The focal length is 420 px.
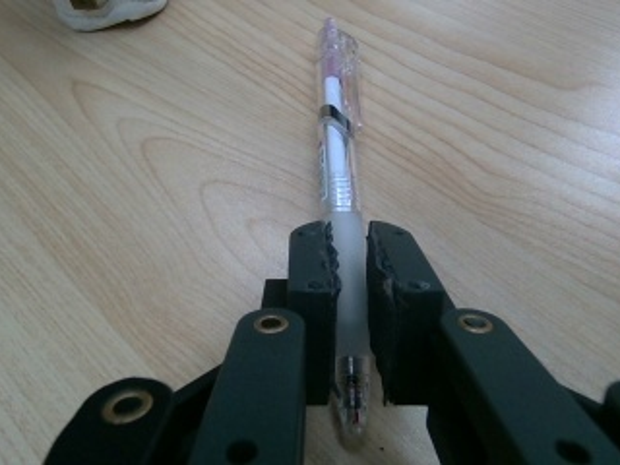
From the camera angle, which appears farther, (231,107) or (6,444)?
(231,107)

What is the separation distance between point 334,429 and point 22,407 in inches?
2.96

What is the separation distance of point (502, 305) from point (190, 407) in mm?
85

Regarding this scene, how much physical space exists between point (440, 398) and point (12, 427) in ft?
0.318

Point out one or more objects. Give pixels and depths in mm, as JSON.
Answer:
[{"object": "pen", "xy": [336, 146], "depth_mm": 125}]

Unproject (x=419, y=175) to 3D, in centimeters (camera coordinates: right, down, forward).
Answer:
(3.5, -1.8, 13.5)

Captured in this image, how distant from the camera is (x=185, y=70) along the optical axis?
165mm

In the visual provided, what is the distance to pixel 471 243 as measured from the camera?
0.398 feet

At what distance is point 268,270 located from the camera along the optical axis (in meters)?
0.118

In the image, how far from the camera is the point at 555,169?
0.443ft

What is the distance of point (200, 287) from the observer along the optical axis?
11.6 cm

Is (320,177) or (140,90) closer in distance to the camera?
(320,177)

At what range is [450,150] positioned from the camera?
0.140 meters

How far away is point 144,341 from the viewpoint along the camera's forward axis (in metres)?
0.108

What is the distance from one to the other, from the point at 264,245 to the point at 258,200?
0.053ft

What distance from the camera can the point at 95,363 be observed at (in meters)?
0.105

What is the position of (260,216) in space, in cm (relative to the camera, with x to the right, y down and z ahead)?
(-1.5, -0.5, 12.8)

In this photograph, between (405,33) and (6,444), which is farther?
(405,33)
